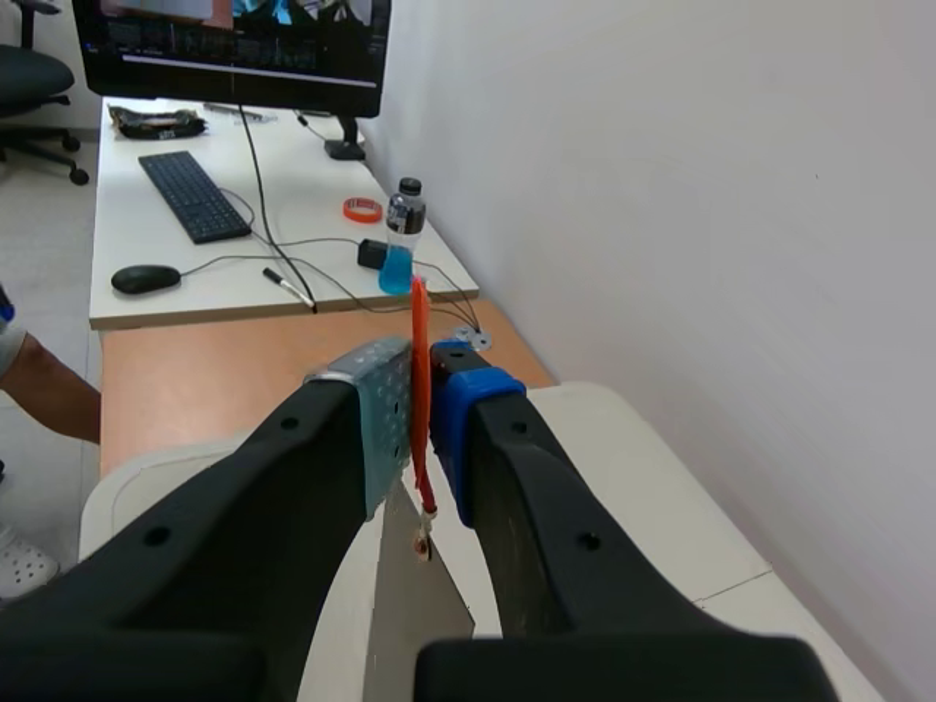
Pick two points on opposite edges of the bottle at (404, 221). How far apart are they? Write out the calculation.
True size ≈ 22.7 cm
Edge pixels: (396, 294), (410, 178)
Size in the image = √((410 − 396)² + (294 − 178)²) = 117 px
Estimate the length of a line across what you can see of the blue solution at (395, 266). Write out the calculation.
True size ≈ 9.4 cm
Edge pixels: (395, 246), (395, 294)
Size in the image = 294 − 246 = 48 px
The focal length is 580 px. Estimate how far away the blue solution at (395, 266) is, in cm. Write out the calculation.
Distance from the camera = focal length × true size / size in the image = 580 × 9.4 / 48 = 113.6 cm
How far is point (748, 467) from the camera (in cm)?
69.3
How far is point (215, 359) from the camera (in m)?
0.893
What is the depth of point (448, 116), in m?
1.272
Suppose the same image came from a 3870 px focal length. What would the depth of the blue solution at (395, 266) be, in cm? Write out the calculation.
Distance from the camera = focal length × true size / size in the image = 3870 × 9.4 / 48 = 757.9 cm
